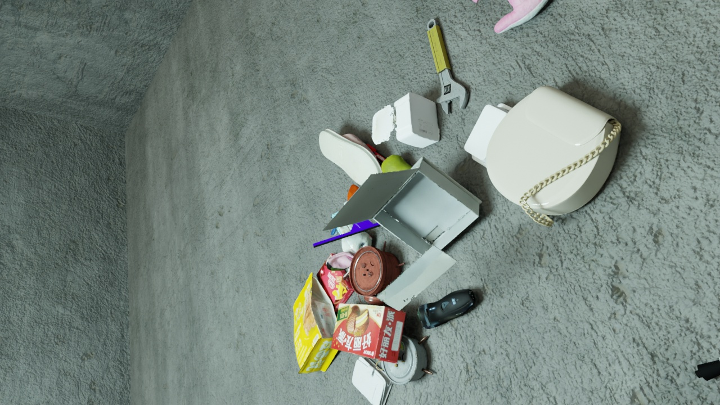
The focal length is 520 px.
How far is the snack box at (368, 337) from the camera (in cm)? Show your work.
Edge pixels: (335, 324), (401, 337)
Physical span ≈ 15.6 cm
Span in the image = √((401 - 335)² + (337 - 324)²) = 67 px
Distance = focal length × physical span / span in the image = 520 × 15.6 / 67 = 121.1 cm
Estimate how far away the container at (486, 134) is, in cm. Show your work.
Edge pixels: (501, 102), (475, 161)
Physical span ≈ 12.9 cm
Span in the image = √((501 - 475)² + (161 - 102)²) = 64 px
Distance = focal length × physical span / span in the image = 520 × 12.9 / 64 = 104.8 cm
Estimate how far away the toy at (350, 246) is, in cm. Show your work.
Edge pixels: (327, 263), (368, 234)
Physical span ≈ 12.9 cm
Span in the image = √((368 - 327)² + (263 - 234)²) = 50 px
Distance = focal length × physical span / span in the image = 520 × 12.9 / 50 = 134.2 cm
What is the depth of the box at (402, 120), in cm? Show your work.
Edge pixels: (372, 120), (437, 120)
Physical span ≈ 15.4 cm
Span in the image = 437 - 372 = 65 px
Distance = focal length × physical span / span in the image = 520 × 15.4 / 65 = 123.2 cm
